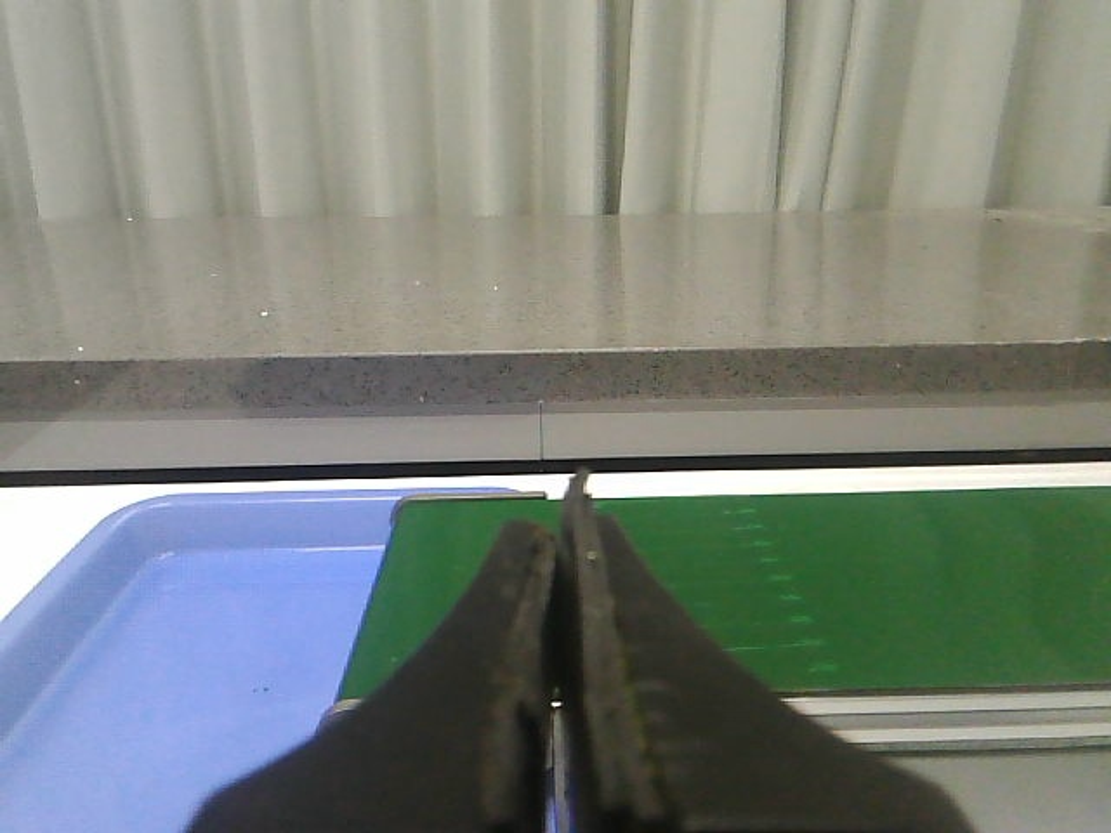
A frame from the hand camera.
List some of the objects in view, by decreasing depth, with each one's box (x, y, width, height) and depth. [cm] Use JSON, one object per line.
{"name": "white curtain", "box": [0, 0, 1111, 219], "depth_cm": 104.7}
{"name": "blue tray", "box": [0, 491, 403, 342], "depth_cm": 43.5}
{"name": "green board", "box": [340, 488, 771, 210], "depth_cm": 36.1}

